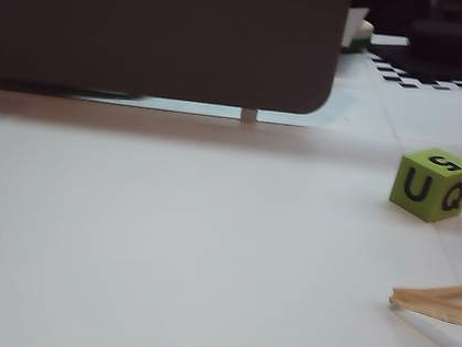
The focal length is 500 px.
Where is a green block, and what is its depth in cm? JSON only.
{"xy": [434, 183], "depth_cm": 47.8}
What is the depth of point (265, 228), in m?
0.473
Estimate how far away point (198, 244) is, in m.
0.444
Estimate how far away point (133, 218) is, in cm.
47.4
